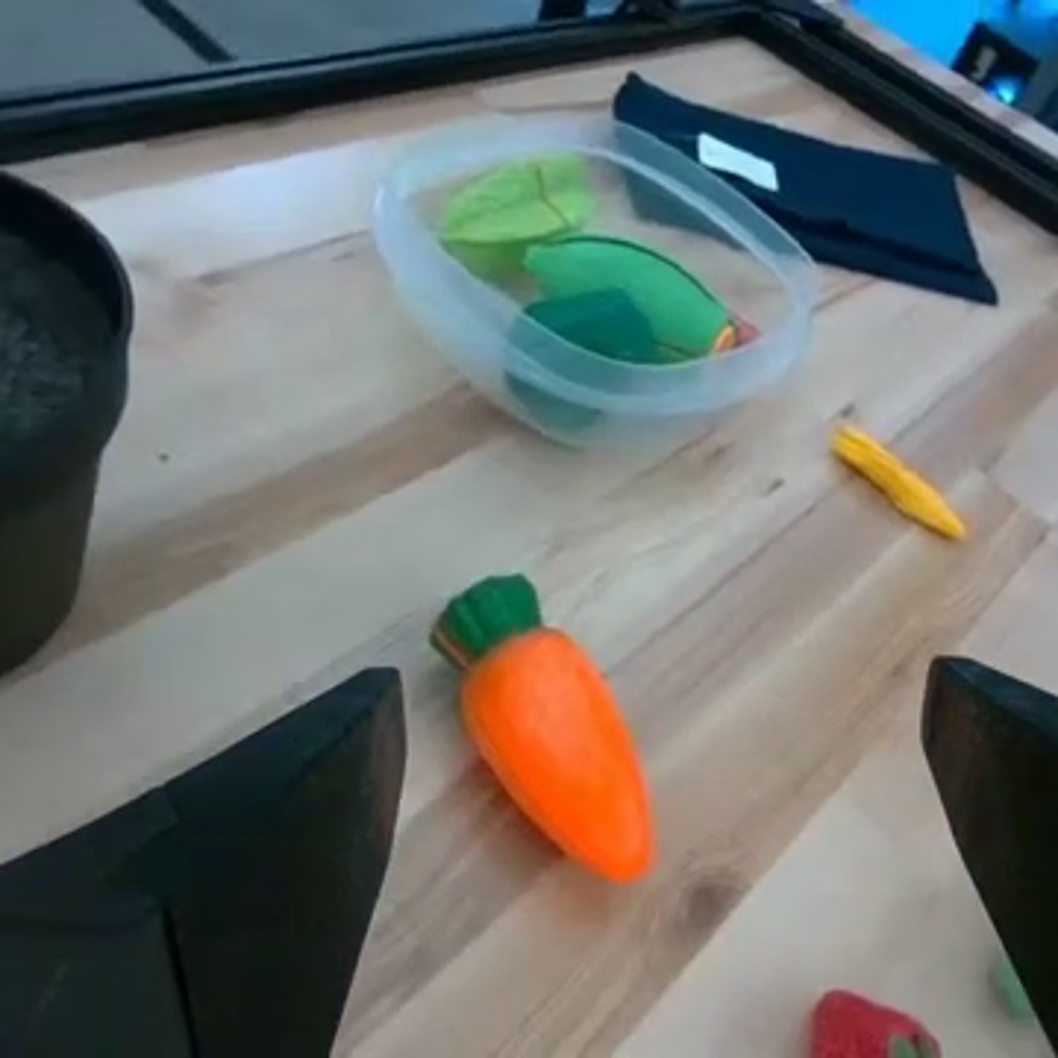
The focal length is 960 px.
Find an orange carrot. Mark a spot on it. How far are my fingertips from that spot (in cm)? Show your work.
Where the fingertips would meet: pixel (662, 706), depth ≈ 11.0 cm
Orange carrot: pixel (551, 747), depth ≈ 25.3 cm
Forward = object depth - fingertip depth = 25.3 - 11.0 = 14.3 cm
Right of the fingertips ≈ -1.6 cm
Down from the fingertips ≈ 3.6 cm
Straight-line distance = √(forward² + right² + down²) = √(14.3² + (-1.6)² + 3.6²) = 14.8 cm
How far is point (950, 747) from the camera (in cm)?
10.1
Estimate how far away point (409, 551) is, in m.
0.322
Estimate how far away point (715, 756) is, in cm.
30.3
